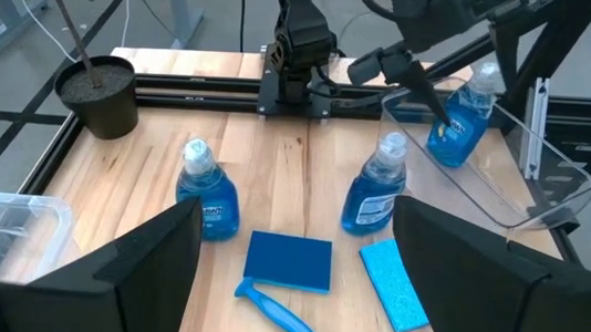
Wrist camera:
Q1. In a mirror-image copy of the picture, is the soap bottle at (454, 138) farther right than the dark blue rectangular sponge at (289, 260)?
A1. no

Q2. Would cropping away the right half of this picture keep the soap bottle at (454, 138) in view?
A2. no

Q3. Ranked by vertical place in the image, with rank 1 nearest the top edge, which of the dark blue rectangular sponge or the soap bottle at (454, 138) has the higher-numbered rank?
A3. the dark blue rectangular sponge

